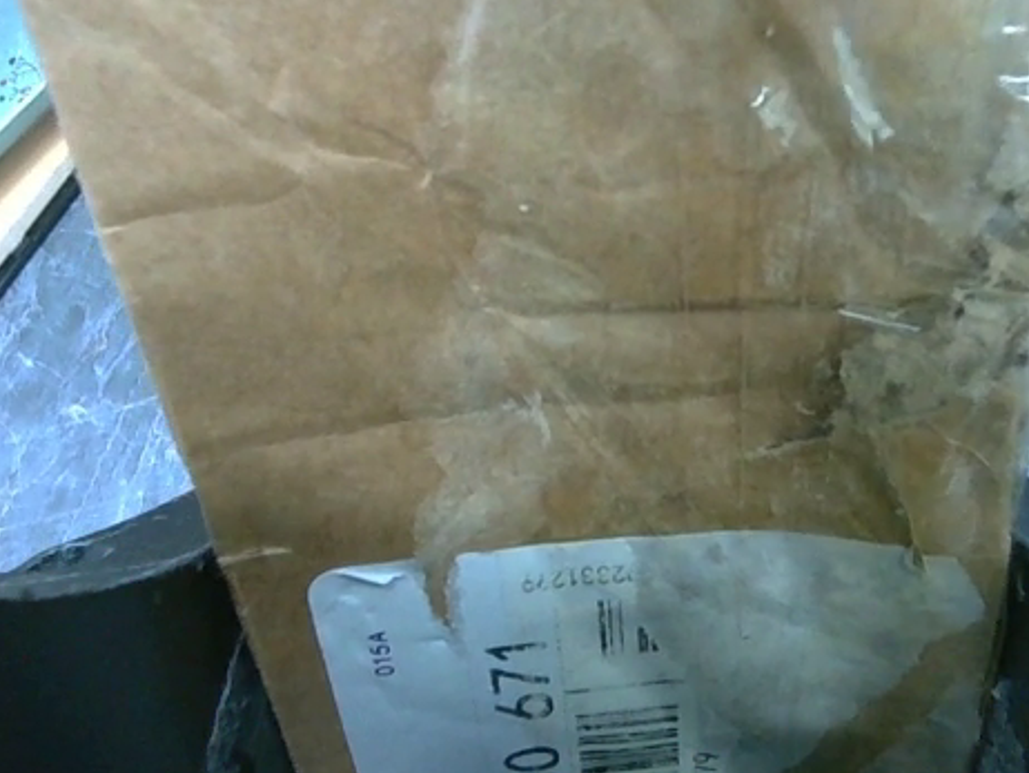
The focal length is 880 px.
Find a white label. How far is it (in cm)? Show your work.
Location: (640, 676)
Opposite edges: (328, 673), (903, 673)
Apparent size = 903 - 328 = 575 px
Physical size ≈ 5.4 cm
Distance from the camera = focal length × physical size / apparent size = 880 × 5.4 / 575 = 8.3 cm
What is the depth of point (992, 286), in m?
0.069
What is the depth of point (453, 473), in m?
0.074
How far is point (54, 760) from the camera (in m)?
0.057
